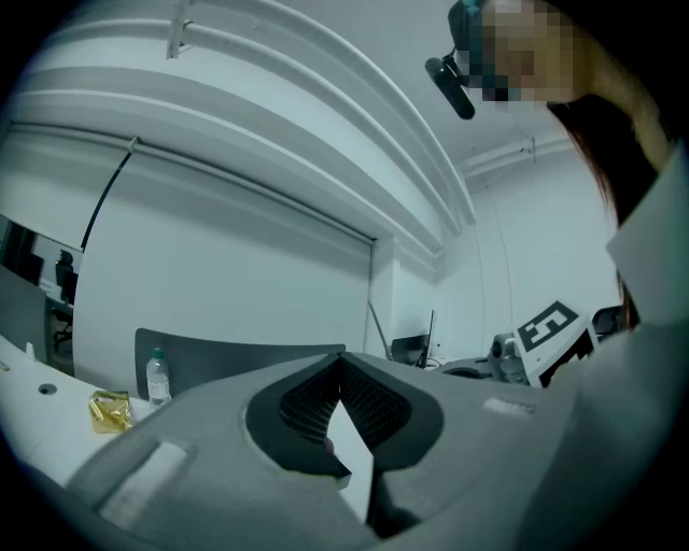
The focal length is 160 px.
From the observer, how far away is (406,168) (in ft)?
2.910

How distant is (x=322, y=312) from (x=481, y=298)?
1807mm

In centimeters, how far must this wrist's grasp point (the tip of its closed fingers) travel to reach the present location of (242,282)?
81.5

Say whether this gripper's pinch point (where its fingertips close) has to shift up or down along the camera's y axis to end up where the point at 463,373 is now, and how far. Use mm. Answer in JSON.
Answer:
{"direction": "down", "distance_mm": 66}

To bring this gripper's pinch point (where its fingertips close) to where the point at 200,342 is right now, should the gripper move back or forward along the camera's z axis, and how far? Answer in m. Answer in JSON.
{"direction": "forward", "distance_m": 0.278}

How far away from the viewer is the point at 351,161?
901mm

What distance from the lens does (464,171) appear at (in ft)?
5.329

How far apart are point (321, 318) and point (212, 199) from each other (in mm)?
922

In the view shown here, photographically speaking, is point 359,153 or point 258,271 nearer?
point 258,271

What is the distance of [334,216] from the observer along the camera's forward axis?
113.9 centimetres

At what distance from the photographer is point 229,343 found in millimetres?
448

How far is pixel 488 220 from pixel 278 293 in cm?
251.9

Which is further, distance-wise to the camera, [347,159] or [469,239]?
[469,239]

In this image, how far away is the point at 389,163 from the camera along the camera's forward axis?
4.082ft

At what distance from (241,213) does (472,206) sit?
1.787 metres

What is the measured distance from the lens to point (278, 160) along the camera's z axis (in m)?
0.701

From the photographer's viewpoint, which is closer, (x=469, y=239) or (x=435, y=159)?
(x=435, y=159)

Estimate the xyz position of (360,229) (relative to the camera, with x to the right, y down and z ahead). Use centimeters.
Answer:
(13.0, -36.5, 128.4)

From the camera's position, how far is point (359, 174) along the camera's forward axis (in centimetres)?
99.8

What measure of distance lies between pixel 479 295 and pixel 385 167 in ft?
5.640

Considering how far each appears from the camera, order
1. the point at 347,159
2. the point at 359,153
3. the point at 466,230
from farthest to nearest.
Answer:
the point at 466,230 > the point at 359,153 > the point at 347,159

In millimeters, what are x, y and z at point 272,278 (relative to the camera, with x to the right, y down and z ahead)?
(-388, 19, 845)

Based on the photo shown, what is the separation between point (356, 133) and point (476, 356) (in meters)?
2.440

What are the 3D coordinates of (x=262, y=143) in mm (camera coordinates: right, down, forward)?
(-416, -668, 642)

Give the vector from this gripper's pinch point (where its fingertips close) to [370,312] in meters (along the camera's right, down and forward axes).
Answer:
(0.205, 0.249, 1.152)

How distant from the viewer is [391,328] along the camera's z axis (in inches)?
43.89

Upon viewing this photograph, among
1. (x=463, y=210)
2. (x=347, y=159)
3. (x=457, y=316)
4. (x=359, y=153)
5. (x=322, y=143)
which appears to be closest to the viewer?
(x=322, y=143)
